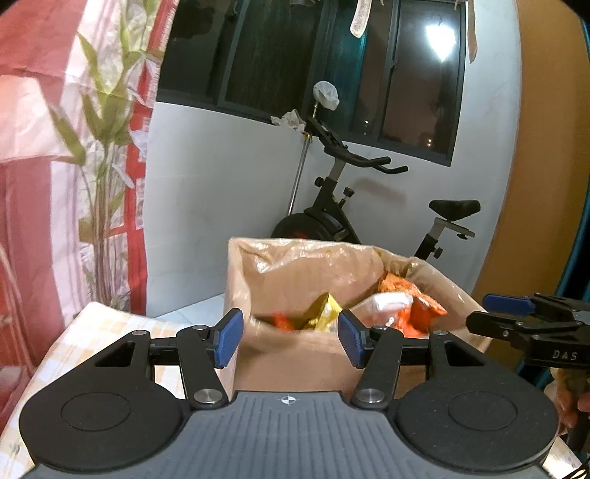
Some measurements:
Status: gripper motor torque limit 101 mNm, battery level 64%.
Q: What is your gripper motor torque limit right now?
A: My gripper motor torque limit is 101 mNm.
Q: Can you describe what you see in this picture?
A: Behind my black gripper with blue-tipped fingers is an open brown box holding orange, yellow and white packets, with an exercise bike by a window and a plant-patterned curtain on the left.
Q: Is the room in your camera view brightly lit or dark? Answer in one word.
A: Bright
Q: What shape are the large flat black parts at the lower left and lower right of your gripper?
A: They are rounded, roughly like discs.
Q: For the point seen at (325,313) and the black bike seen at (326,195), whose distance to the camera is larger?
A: The black bike
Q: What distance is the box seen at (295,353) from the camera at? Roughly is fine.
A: Around 19 cm
